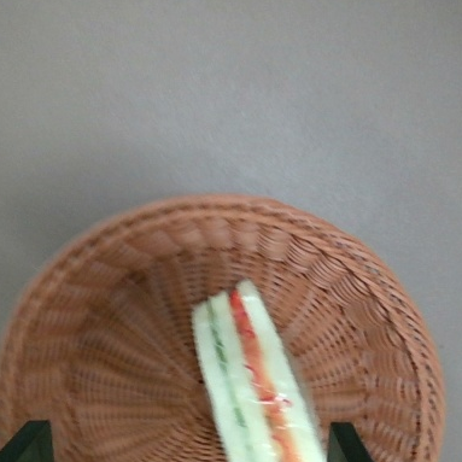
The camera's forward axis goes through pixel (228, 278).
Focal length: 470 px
hey, could you tell me where the sandwich is compared to the gripper's fingertips? i'd like x, y, z in meters, with the camera's axes being x forward, y left, z up.

(0.094, -0.029, -0.022)

